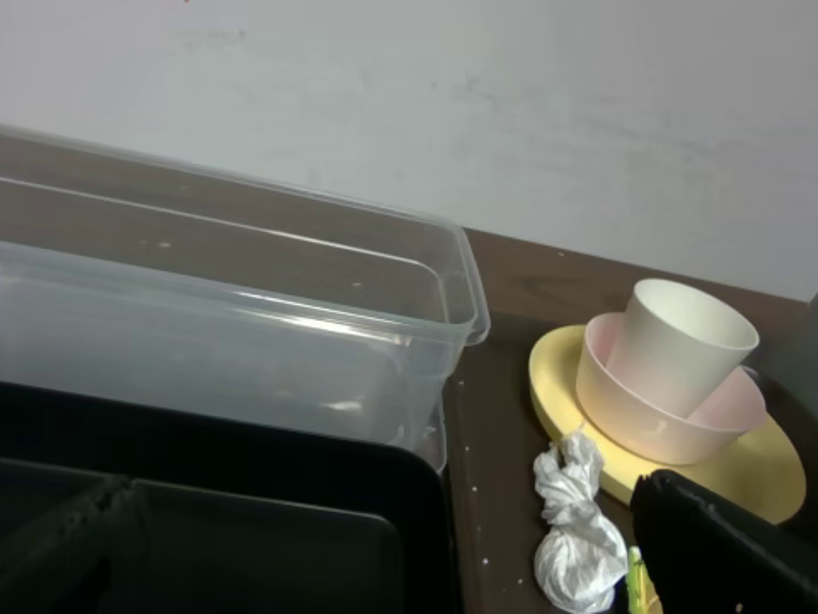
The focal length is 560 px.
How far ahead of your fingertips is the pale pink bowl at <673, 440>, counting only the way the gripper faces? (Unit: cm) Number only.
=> 19.6
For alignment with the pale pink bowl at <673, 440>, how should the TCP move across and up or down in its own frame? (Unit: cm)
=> 17.4 to the right and 14.8 down
